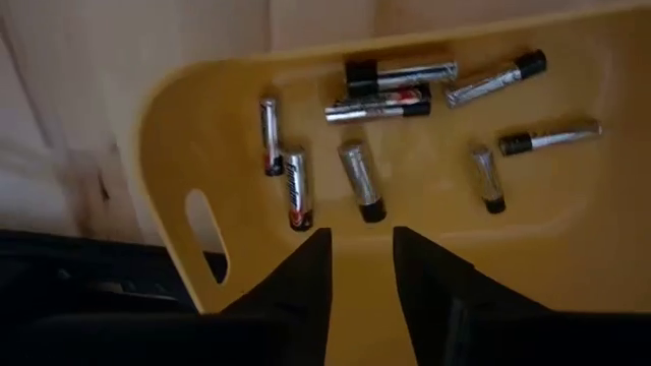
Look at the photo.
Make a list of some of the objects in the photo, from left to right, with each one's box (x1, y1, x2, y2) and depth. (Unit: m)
1. yellow plastic tray: [137, 9, 651, 365], 0.185 m
2. battery: [259, 97, 283, 176], 0.174 m
3. battery: [284, 146, 313, 232], 0.182 m
4. battery: [324, 84, 431, 124], 0.150 m
5. battery: [339, 140, 387, 223], 0.173 m
6. battery: [345, 60, 458, 98], 0.146 m
7. battery: [446, 50, 547, 108], 0.152 m
8. battery: [471, 144, 506, 215], 0.180 m
9. battery: [498, 119, 602, 157], 0.164 m

